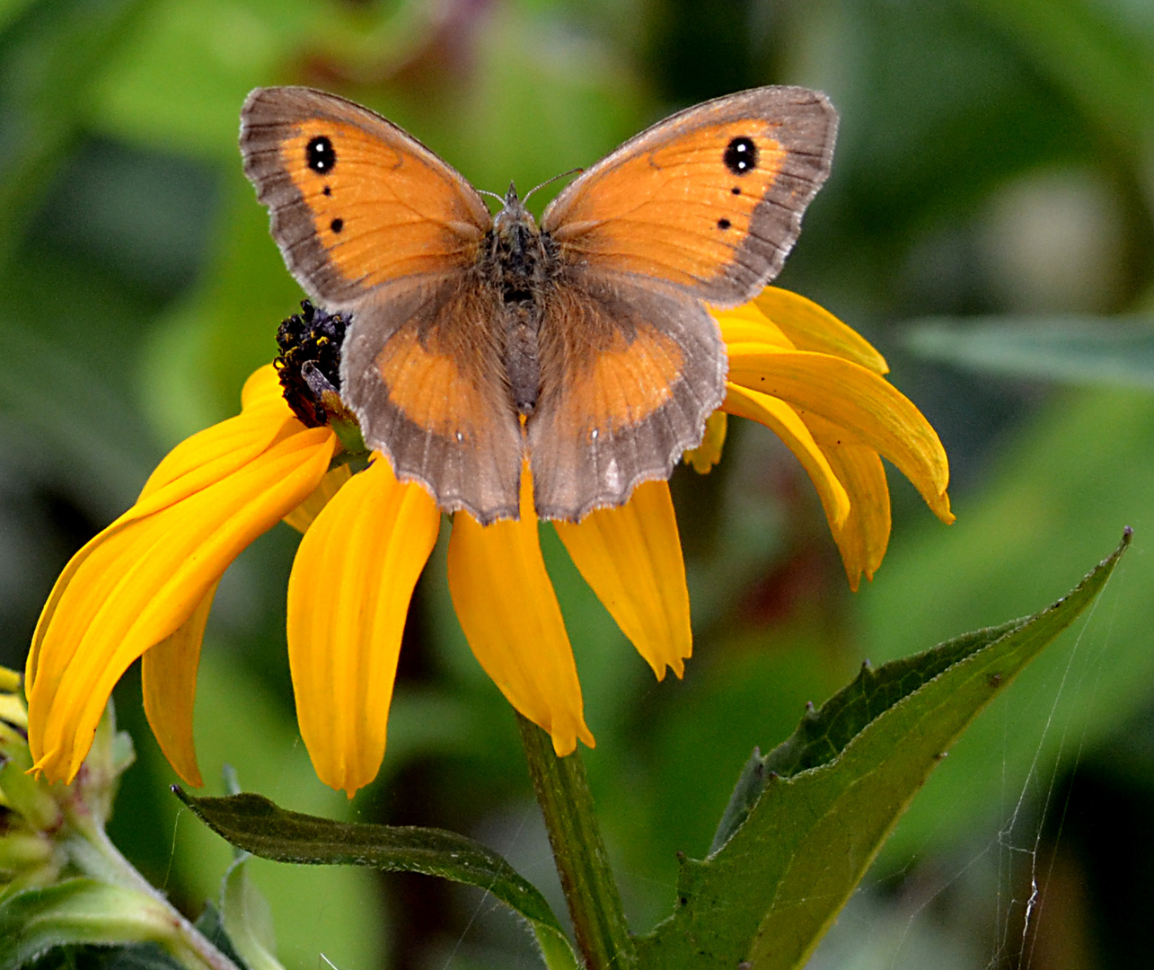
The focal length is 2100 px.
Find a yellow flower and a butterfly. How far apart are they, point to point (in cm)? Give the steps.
Yellow flower: at (400, 532), depth ≈ 13.8 cm
Butterfly: at (535, 295), depth ≈ 16.0 cm
Offset across the image ≈ 1.9 cm
Depth offset = 16.0 - 13.8 = 2.2 cm
Straight-line distance = √(offset across the image² + depth offset²) = √(1.9² + 2.2²) = 2.9 cm
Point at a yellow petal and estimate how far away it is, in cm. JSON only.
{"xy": [148, 588], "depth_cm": 13.7}
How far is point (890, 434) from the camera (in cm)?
14.1
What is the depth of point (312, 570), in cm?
13.6
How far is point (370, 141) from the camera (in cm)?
14.7
